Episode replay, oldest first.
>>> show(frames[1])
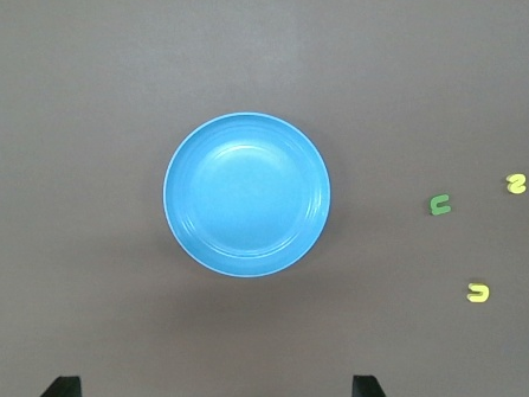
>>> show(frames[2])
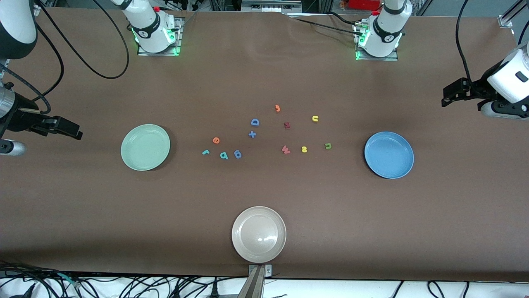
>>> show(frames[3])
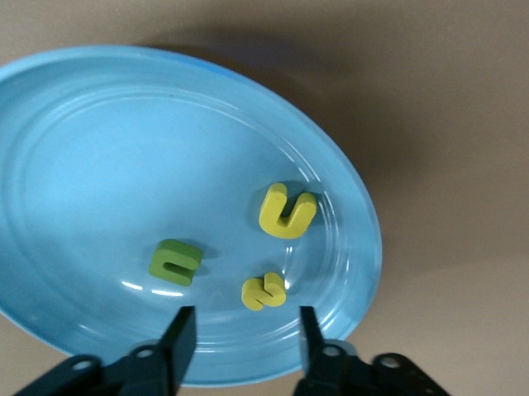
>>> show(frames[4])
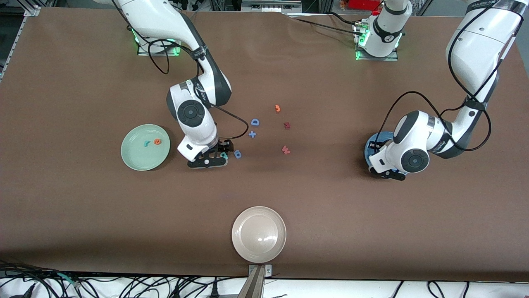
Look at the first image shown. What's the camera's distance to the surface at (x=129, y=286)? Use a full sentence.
From where the picture was taken, the surface at (x=129, y=286) is about 57.8 centimeters away.

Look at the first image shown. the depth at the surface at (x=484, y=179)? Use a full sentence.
The surface at (x=484, y=179) sits 58.0 centimeters from the camera.

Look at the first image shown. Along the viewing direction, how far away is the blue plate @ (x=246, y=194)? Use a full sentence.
Along the camera's viewing axis, the blue plate @ (x=246, y=194) is 56.3 centimeters out.

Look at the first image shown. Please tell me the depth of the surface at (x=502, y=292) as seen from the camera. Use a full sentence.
The camera sees the surface at (x=502, y=292) at a depth of 60.4 centimeters.

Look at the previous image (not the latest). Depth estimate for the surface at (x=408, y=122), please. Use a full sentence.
From the look of it, the surface at (x=408, y=122) is 13.1 centimeters from the camera.

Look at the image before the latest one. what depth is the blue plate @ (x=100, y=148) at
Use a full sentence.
The depth of the blue plate @ (x=100, y=148) is 13.7 centimeters.

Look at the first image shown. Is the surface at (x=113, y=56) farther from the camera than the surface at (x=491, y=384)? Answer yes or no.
no

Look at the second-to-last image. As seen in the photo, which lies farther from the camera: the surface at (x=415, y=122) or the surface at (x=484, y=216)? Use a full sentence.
As for the surface at (x=415, y=122) and the surface at (x=484, y=216), the farther away is the surface at (x=484, y=216).

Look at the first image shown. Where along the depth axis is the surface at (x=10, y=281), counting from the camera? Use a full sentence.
Looking through the camera, the surface at (x=10, y=281) is about 56.9 centimeters away.

